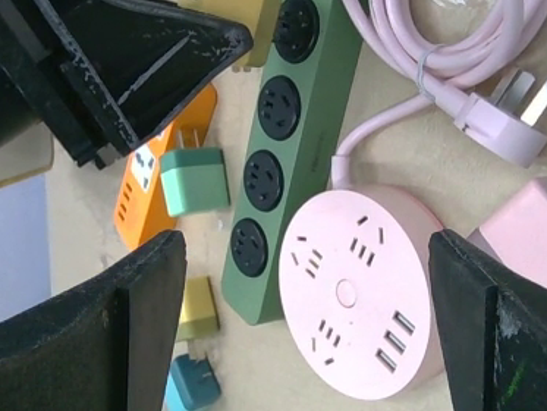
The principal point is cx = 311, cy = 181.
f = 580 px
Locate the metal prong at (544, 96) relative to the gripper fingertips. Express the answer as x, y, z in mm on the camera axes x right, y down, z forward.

(94, -49, 78)

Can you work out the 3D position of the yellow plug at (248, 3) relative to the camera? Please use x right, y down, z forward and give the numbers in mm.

(-31, -87, 282)

